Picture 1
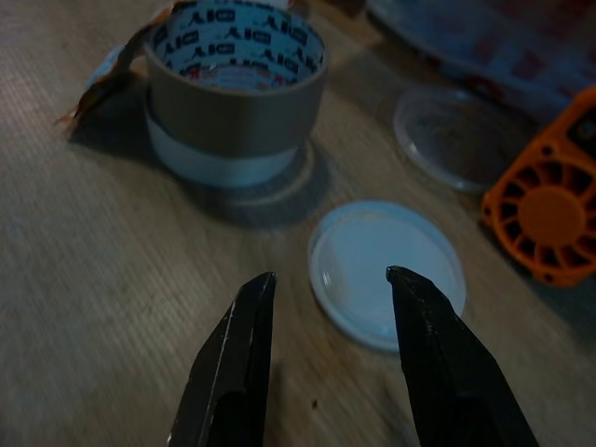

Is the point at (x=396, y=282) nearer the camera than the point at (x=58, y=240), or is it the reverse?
The point at (x=396, y=282)
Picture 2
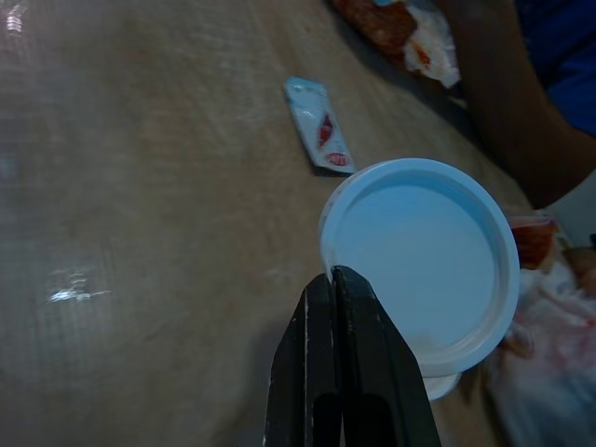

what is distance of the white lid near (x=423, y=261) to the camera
~12.7 centimetres
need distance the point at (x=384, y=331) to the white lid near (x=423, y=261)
~5.5 centimetres
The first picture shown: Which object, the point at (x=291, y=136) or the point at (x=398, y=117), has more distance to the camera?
The point at (x=398, y=117)
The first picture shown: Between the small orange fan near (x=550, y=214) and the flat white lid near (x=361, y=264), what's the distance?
~8.6 centimetres
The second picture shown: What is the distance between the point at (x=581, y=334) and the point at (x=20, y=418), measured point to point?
~24.3 centimetres
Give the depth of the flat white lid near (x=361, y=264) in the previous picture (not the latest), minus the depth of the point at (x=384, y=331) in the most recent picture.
9.0 centimetres
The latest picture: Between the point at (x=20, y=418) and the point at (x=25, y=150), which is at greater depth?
The point at (x=25, y=150)
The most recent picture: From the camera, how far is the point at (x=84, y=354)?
~13.3 centimetres
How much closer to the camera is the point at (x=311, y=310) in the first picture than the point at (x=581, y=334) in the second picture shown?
3.8 centimetres
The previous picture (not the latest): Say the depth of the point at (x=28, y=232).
~14.8 centimetres
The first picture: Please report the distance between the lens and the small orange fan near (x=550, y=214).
~16.5 centimetres
